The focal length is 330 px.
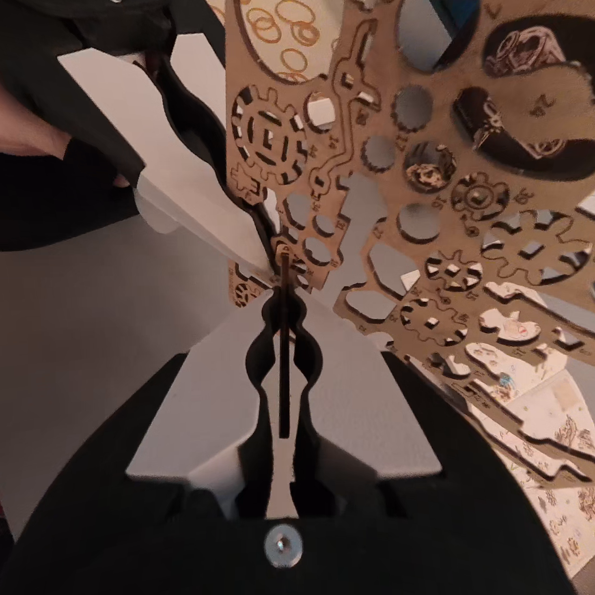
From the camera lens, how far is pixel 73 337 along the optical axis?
0.722ft

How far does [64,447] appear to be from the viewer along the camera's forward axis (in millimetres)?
200

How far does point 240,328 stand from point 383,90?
7.5 centimetres

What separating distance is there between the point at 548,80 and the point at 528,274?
0.043 meters

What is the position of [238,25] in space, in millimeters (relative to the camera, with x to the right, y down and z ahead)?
(-17, -75, 96)

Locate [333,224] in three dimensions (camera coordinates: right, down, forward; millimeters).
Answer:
(12, -25, 118)

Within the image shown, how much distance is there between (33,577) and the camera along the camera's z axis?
46 mm

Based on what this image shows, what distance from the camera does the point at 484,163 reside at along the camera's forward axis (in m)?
0.081

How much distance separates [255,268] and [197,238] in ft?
0.464

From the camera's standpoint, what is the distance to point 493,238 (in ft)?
0.298

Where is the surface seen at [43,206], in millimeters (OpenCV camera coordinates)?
(-177, -62, 226)

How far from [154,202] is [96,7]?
65mm

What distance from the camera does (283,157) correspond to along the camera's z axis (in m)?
0.112

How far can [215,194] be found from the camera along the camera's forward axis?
0.131 metres

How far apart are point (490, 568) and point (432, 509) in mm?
11

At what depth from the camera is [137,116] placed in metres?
0.120

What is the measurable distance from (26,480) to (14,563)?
201 millimetres

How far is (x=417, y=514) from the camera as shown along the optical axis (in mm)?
56
